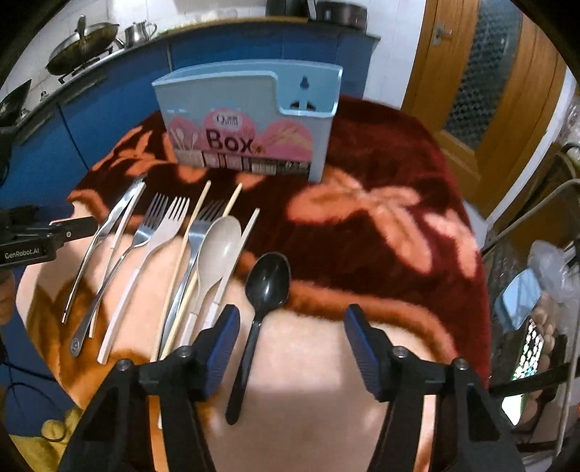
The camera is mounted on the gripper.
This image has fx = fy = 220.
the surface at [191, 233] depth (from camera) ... 170 mm.
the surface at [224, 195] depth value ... 202 mm.
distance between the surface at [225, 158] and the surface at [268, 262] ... 136 mm.
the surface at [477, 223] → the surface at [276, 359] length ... 1515 mm.
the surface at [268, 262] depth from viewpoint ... 150 mm.
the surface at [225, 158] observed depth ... 215 mm.
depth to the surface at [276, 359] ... 129 mm.
